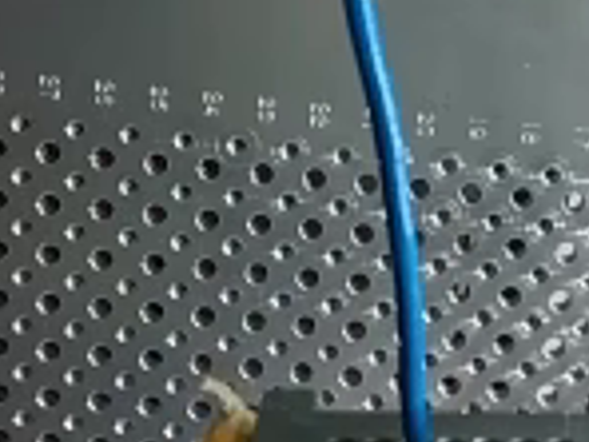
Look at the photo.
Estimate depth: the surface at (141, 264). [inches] About 18.7in.
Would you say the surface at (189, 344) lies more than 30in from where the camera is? No.
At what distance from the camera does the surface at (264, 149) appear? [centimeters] About 45.8cm.
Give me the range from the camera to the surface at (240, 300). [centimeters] About 47.5cm.
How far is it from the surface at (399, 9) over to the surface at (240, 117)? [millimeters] About 72mm.
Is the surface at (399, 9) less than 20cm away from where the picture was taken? No.
